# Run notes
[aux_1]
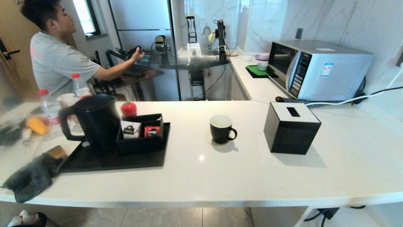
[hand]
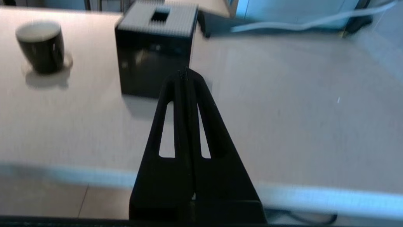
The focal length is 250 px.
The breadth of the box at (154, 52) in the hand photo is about 12.9 cm.
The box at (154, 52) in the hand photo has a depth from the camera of 42.6 cm.
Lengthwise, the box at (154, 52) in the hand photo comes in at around 18.7 cm.
